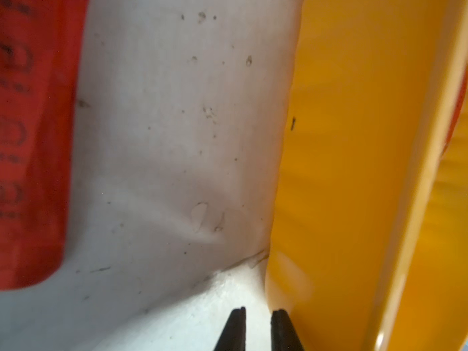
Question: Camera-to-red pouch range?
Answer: about 46 mm

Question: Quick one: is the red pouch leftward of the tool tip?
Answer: yes

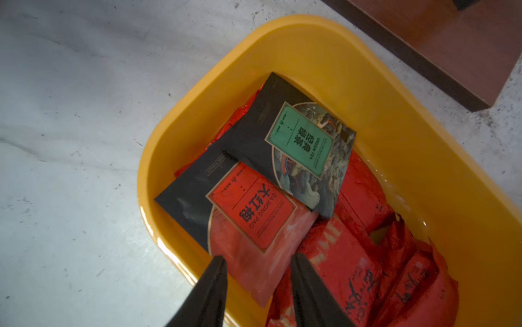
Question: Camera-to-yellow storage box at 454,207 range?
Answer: about 138 mm

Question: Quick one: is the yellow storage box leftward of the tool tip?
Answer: no

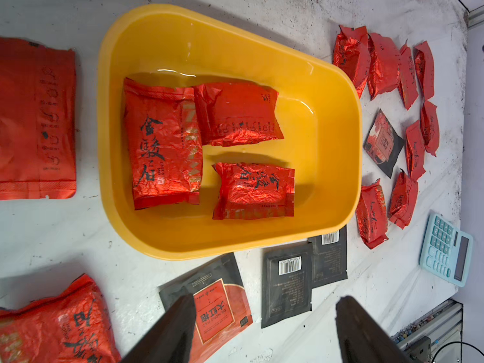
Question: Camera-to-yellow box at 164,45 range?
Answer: about 172 mm

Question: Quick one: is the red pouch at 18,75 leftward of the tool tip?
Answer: yes

